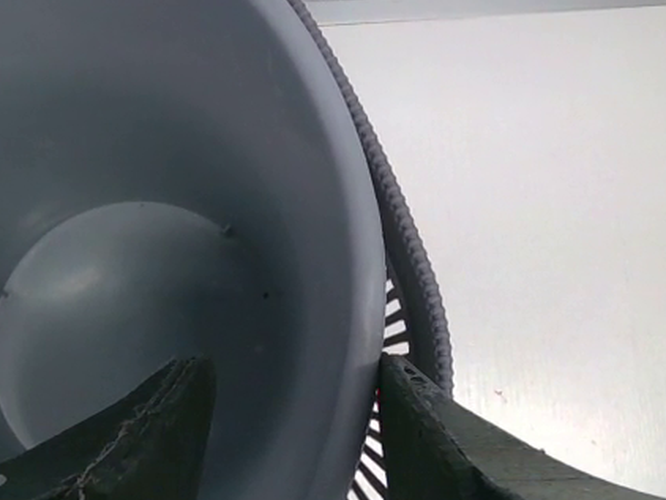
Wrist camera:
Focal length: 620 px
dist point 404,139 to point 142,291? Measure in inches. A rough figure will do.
approx 11 in
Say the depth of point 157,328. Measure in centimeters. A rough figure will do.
25 cm from the camera.
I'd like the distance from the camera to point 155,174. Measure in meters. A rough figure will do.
Roughly 0.25 m.
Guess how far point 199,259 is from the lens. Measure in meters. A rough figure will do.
Maybe 0.26 m.
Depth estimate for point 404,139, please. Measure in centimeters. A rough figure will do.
Close to 48 cm.
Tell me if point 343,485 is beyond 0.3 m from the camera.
no
